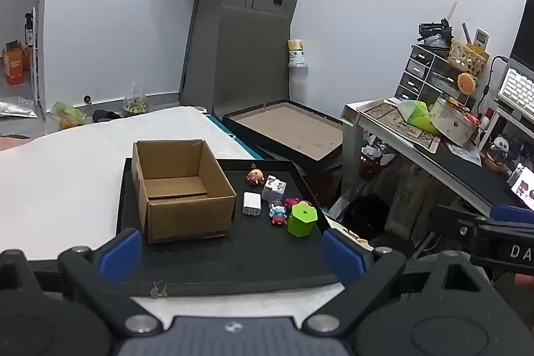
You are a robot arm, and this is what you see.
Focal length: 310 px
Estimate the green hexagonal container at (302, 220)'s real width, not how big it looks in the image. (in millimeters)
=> 57
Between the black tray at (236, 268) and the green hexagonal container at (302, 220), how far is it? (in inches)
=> 6.5
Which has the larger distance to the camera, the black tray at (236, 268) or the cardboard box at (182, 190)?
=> cardboard box
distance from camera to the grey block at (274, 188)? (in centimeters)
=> 69.3
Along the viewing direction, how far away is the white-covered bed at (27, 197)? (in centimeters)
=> 56.8
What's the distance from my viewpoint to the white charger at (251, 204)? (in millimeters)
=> 667
